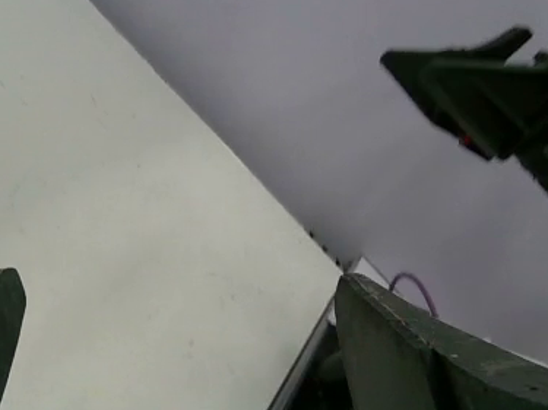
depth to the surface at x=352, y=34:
802 mm
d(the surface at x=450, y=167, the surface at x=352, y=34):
226 mm
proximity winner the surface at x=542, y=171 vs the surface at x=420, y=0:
The surface at x=542, y=171
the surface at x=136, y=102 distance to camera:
772 mm
